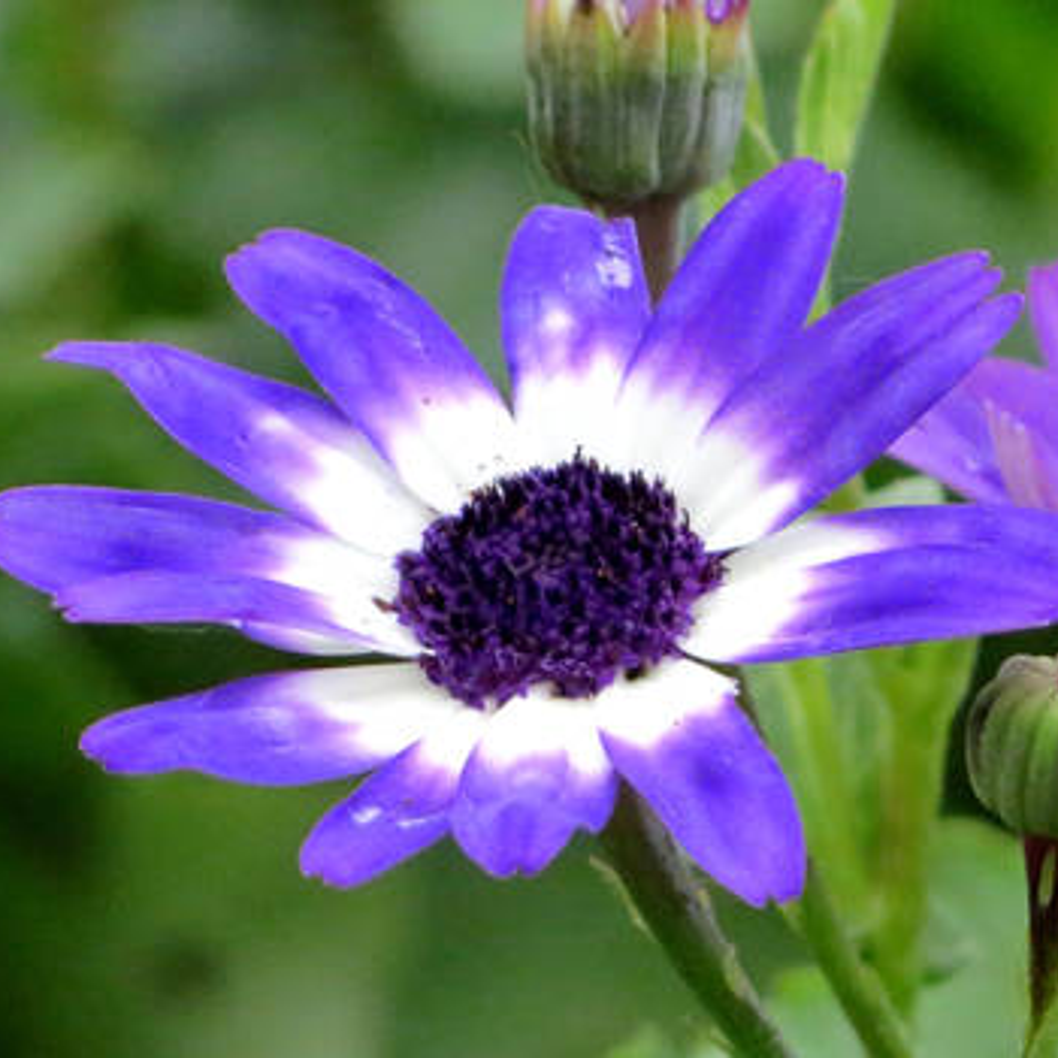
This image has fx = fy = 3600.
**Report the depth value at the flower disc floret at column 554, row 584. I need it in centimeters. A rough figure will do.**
Its depth is about 15cm.

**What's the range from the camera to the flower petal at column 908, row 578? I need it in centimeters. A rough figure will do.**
Roughly 14cm from the viewpoint.

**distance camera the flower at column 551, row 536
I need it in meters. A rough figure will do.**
About 0.16m.

